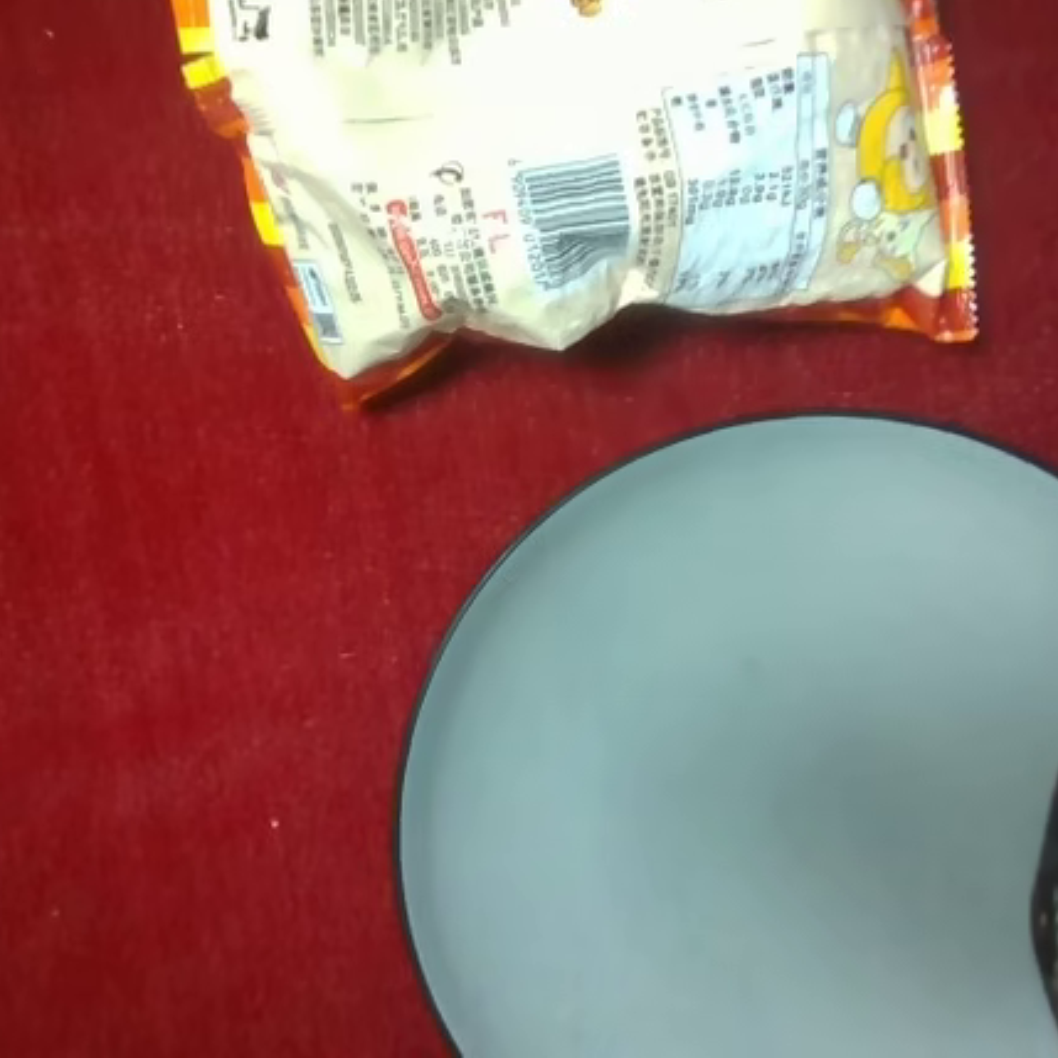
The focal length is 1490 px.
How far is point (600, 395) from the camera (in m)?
0.410
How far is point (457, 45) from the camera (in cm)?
35.5
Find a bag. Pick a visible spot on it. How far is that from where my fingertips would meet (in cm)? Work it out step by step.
Where the fingertips would meet: pixel (451, 839), depth ≈ 12.4 cm
Bag: pixel (598, 97), depth ≈ 35.0 cm
Forward = object depth − fingertip depth = 35.0 − 12.4 = 22.6 cm
Right of the fingertips ≈ 4.0 cm
Down from the fingertips ≈ -11.8 cm
Distance = √(forward² + right² + down²) = √(22.6² + 4.0² + (-11.8)²) = 25.8 cm
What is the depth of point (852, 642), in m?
0.400
